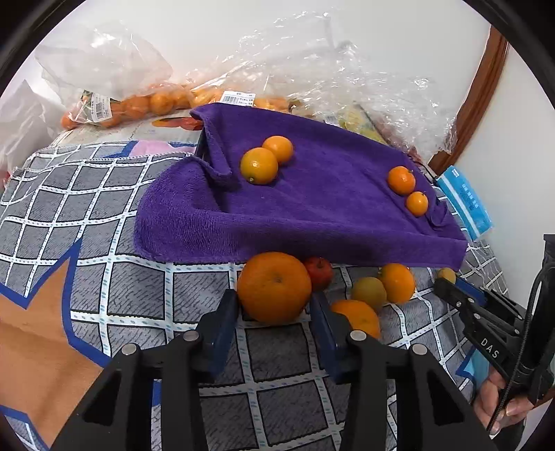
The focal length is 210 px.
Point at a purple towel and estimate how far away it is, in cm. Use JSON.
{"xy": [330, 204], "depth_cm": 20.3}
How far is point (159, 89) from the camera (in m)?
0.239
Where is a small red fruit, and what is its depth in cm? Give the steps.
Position in the image: (318, 268)
Endpoints: (315, 256), (325, 288)
Apparent size = √((325 − 315)² + (288 − 256)²) = 34 px
Physical size ≈ 2.2 cm
Distance = focal length × physical size ÷ apparent size = 210 × 2.2 ÷ 34 = 13.6 cm
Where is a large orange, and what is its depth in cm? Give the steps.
Position in the image: (274, 287)
Endpoints: (257, 320), (289, 255)
Apparent size = √((289 − 257)² + (320 − 255)²) = 72 px
Physical size ≈ 4.0 cm
Distance = focal length × physical size ÷ apparent size = 210 × 4.0 ÷ 72 = 11.7 cm
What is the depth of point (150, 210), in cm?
11.1
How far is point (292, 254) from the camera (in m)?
0.139
